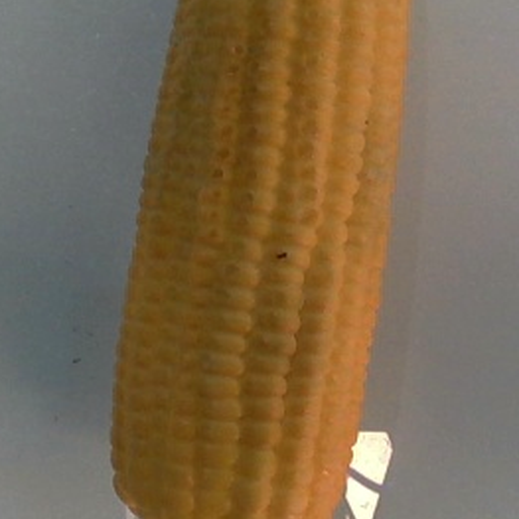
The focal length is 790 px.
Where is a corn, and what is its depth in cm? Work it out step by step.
Position in the image: (269, 194)
Edges: (139, 208), (390, 220)
Size in pixels = sqrt((390 - 139)**2 + (220 - 208)**2) = 251 px
Physical size ~ 4.8 cm
Depth = focal length * physical size / size in pixels = 790 * 4.8 / 251 = 15.1 cm
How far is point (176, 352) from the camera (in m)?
0.14
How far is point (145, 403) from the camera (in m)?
0.15
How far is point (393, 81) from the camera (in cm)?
14.6
